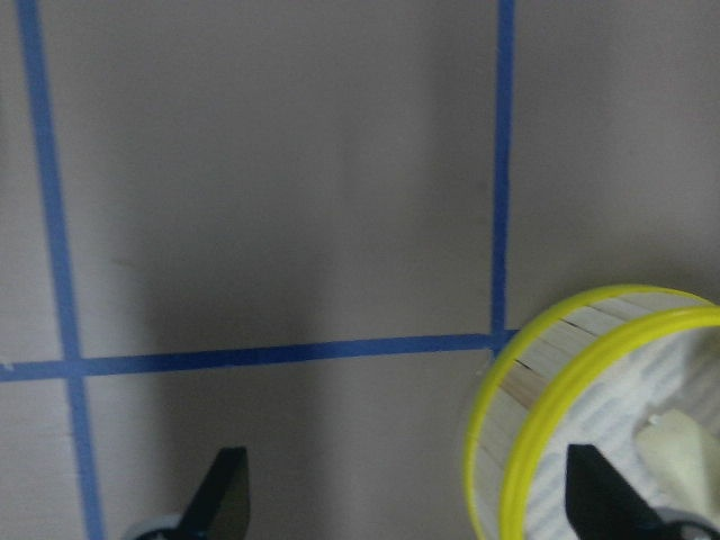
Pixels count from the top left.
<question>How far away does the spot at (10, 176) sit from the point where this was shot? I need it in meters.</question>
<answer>roughly 0.256m</answer>
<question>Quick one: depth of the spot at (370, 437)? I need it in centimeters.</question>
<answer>roughly 31.3cm</answer>
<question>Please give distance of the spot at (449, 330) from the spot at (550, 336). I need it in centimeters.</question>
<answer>roughly 5.7cm</answer>
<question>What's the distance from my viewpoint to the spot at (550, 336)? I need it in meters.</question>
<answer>roughly 0.295m</answer>
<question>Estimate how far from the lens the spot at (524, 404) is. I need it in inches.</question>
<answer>roughly 10.8in</answer>
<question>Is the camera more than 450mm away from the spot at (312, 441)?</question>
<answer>no</answer>
